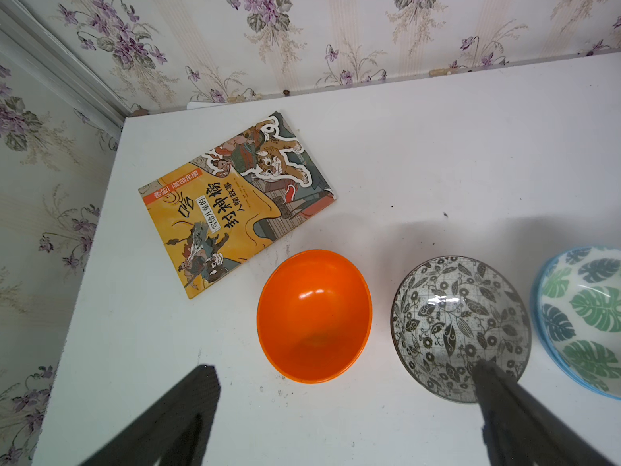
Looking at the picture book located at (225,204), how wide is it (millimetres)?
About 230 millimeters.
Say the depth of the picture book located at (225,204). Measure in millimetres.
About 380 millimeters.
